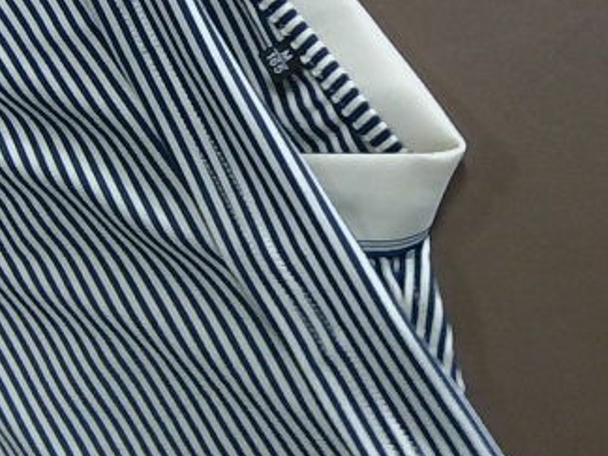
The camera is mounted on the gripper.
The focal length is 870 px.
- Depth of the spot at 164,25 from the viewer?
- 32.1cm
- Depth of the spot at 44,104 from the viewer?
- 34.0cm
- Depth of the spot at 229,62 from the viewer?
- 31.7cm
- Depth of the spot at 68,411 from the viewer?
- 36.1cm
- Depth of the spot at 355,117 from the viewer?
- 31.7cm
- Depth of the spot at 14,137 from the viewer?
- 34.5cm
